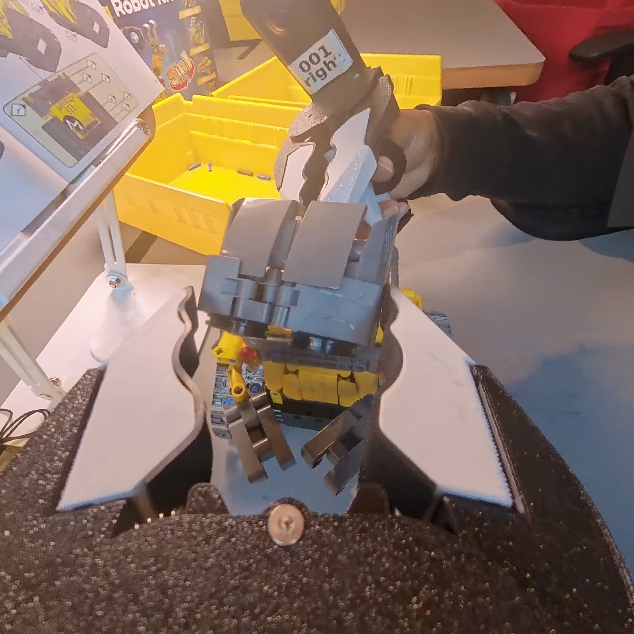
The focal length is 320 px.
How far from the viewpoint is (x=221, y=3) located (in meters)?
0.79

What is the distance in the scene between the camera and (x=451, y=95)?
2.108 ft

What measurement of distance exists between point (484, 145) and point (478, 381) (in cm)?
28.1

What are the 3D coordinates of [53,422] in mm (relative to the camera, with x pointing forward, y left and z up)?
(69, 60, -24)

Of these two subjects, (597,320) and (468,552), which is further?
(597,320)

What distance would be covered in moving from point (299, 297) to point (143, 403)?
6.9 centimetres

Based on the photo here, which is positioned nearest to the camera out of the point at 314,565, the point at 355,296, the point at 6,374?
the point at 314,565

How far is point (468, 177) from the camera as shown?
304 mm

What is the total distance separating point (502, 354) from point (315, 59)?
27.8 centimetres

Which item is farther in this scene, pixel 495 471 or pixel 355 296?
pixel 355 296

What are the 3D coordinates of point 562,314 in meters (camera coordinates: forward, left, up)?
(0.319, -0.228, 0.002)

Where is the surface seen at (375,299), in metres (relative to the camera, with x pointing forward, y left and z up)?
(0.125, -0.022, 0.007)

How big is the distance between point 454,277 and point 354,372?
0.743 ft

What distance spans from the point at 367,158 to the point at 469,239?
0.26 meters

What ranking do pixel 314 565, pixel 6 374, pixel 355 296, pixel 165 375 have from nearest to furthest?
pixel 314 565
pixel 165 375
pixel 355 296
pixel 6 374

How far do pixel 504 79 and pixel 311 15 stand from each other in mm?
548

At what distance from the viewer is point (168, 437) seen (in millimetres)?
68

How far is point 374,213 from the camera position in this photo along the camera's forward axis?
216 millimetres

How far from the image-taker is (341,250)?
0.13 m

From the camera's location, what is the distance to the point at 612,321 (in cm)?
31.2

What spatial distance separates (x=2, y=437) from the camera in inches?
9.90

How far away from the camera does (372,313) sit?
126mm
